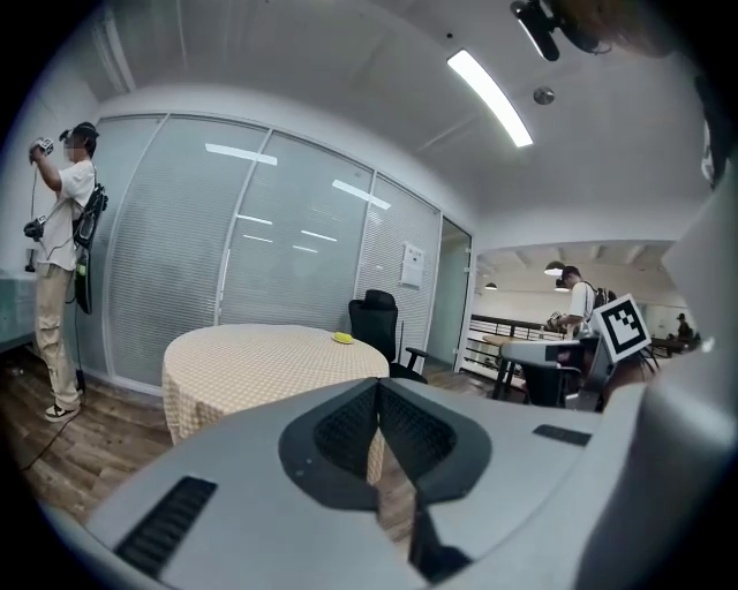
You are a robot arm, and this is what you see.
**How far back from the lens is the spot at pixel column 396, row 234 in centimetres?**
around 181 centimetres

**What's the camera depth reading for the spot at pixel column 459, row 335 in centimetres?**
around 269 centimetres

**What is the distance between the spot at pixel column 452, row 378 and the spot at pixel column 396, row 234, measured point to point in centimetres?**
around 220 centimetres

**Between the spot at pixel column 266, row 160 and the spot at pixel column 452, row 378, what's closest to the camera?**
the spot at pixel column 266, row 160

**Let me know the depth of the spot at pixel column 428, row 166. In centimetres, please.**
around 205 centimetres

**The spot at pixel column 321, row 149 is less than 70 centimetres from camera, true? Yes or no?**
no

